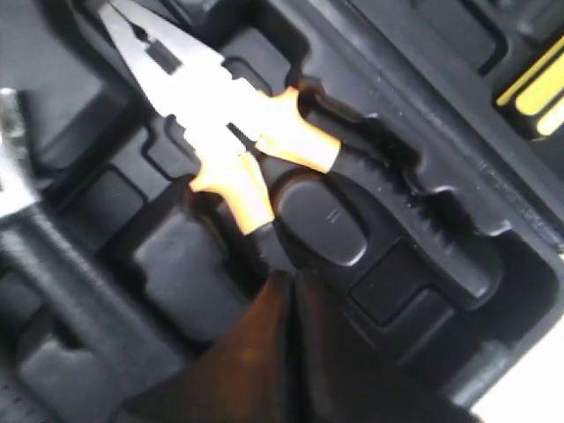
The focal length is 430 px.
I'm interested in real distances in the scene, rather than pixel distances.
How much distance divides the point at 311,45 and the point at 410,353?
0.104m

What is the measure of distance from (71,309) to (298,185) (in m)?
0.073

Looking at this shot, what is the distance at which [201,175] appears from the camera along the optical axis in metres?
0.134

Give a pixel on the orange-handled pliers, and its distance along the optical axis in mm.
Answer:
(291, 132), 134 mm

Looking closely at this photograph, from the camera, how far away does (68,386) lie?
0.405 feet

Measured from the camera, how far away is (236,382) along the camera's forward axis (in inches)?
2.50

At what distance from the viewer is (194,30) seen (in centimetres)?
13.4

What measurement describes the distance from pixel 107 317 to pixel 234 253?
4.1cm

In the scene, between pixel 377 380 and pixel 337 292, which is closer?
pixel 377 380

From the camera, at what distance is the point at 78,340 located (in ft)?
0.403

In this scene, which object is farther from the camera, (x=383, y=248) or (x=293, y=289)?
(x=383, y=248)

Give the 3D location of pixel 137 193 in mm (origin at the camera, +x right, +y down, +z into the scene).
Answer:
(-45, 0, 139)

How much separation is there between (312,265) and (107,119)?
7.7 centimetres

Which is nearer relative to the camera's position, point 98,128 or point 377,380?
point 377,380

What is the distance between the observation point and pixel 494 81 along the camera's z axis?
14.1cm

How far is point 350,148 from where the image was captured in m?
0.136

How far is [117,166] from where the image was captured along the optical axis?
0.452 feet

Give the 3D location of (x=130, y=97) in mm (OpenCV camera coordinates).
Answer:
(-45, -29, 130)
